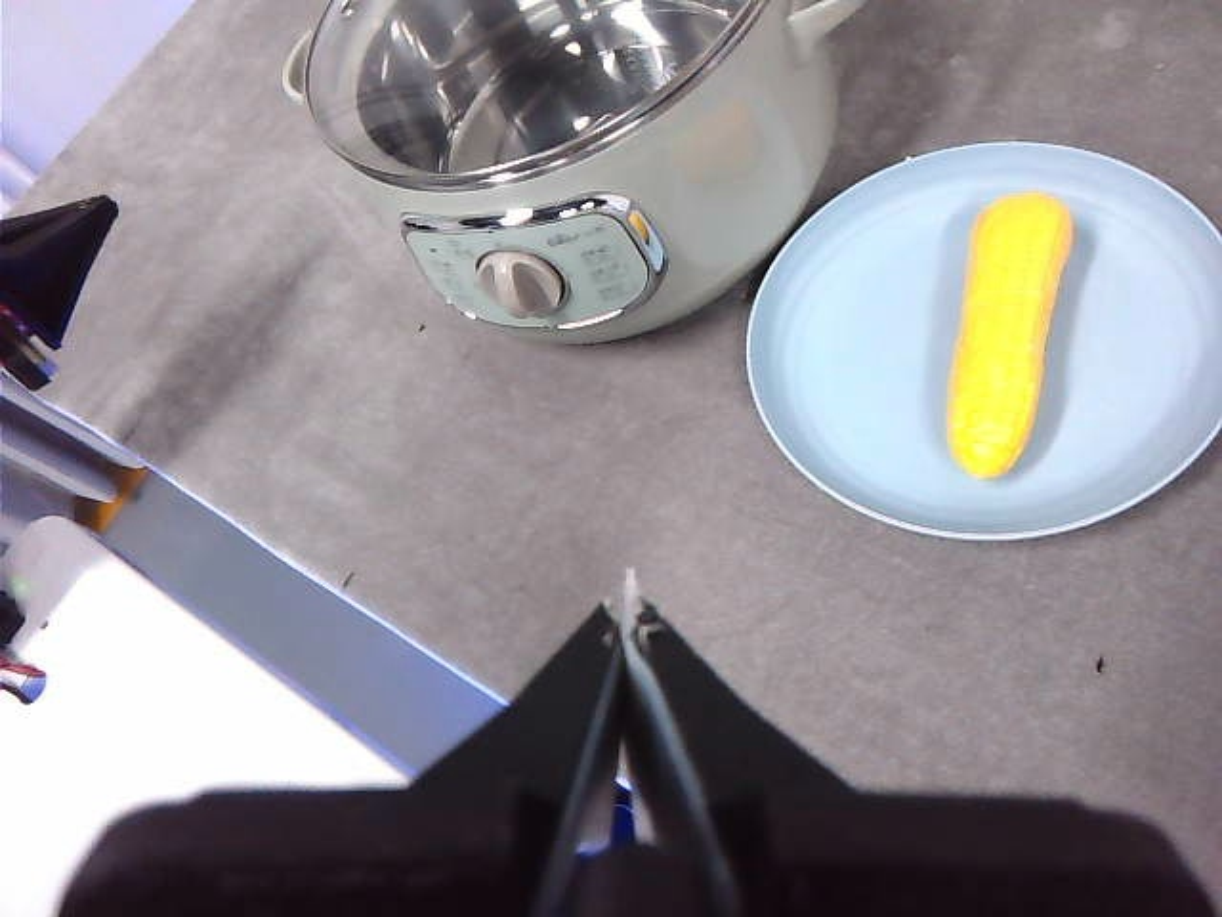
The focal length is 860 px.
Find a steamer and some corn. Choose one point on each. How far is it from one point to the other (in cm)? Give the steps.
Steamer: pixel (726, 172), depth ≈ 37.1 cm
Corn: pixel (1012, 325), depth ≈ 35.1 cm
Difference across the image ≈ 13.3 cm
Depth difference = 37.1 − 35.1 = 2.0 cm
Distance = √(difference across the image² + depth difference²) = √(13.3² + 2.0²) = 13.4 cm
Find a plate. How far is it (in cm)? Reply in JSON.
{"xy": [841, 365], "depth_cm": 40.6}
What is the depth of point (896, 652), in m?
0.343
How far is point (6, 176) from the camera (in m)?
1.229
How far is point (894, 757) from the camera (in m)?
0.327
